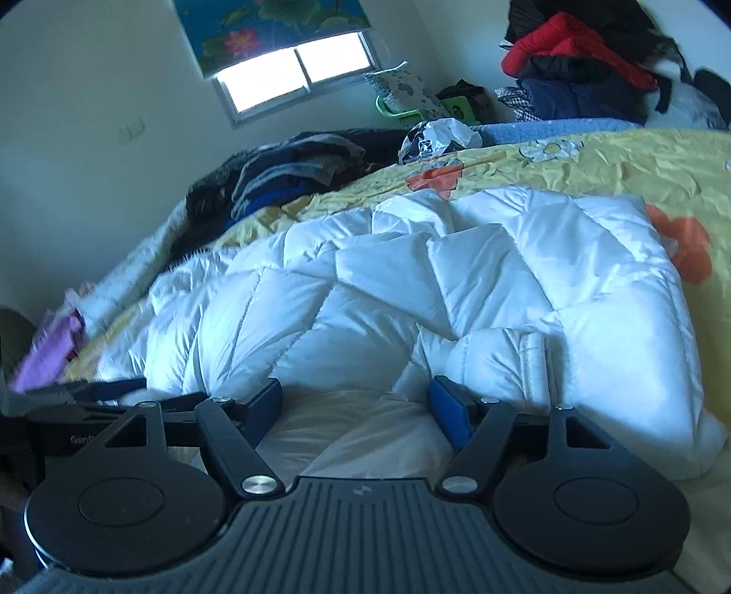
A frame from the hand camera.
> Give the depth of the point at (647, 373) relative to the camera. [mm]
83 millimeters.
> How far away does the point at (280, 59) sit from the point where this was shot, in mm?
1688 millimeters.
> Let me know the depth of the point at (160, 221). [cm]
167.8 centimeters.
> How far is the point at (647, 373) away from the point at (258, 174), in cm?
69.9 centimeters.
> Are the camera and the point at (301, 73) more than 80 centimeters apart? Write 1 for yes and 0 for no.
1
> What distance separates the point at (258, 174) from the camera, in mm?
639 millimeters.
